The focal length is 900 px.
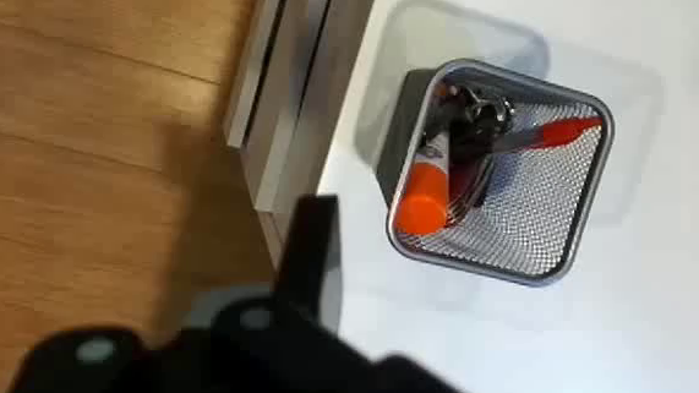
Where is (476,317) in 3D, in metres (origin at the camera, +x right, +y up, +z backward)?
(0.080, -0.075, -0.561)

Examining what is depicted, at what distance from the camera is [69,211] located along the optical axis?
48.78 inches

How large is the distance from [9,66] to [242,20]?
11.96 inches

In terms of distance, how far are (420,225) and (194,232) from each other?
2.873 ft

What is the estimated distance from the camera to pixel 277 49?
104.0 cm

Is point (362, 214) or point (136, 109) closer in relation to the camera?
point (362, 214)

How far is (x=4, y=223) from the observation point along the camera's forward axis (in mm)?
1228

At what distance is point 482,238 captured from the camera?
1.529ft

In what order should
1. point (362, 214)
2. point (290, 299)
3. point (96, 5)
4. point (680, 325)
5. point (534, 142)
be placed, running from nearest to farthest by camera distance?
1. point (290, 299)
2. point (534, 142)
3. point (362, 214)
4. point (680, 325)
5. point (96, 5)

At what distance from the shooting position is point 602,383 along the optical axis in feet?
1.93

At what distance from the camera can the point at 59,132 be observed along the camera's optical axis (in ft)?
3.98

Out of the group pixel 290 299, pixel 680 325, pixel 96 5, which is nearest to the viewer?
pixel 290 299

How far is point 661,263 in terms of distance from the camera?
576 mm

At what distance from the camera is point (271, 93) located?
0.93 metres

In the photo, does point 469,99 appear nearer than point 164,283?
Yes

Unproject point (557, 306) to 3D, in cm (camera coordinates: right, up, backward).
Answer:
(13.3, -7.0, -57.0)

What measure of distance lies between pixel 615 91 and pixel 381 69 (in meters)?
0.15

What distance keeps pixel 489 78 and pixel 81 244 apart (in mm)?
918

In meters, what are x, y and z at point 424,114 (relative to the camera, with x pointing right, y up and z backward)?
(0.036, 0.039, -0.427)

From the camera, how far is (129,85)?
3.978ft

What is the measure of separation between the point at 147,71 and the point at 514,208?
2.787 ft

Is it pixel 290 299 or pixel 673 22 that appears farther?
pixel 673 22

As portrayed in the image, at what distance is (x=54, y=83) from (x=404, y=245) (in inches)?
34.42
